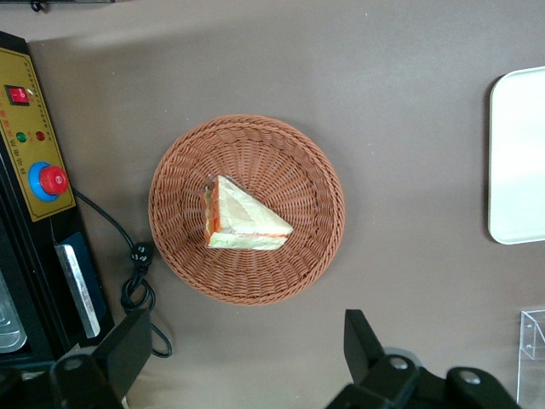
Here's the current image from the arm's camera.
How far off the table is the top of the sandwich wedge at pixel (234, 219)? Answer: Its top is 13.6 centimetres up.
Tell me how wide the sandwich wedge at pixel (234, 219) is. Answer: Probably around 12.3 centimetres.
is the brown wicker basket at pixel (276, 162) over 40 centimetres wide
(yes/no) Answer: No.
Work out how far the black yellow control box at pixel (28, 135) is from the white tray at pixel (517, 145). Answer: About 71.3 centimetres apart.
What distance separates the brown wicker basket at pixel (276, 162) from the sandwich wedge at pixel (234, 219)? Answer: It's about 12.5 centimetres.
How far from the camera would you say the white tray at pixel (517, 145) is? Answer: It's roughly 49.9 centimetres from the lens.
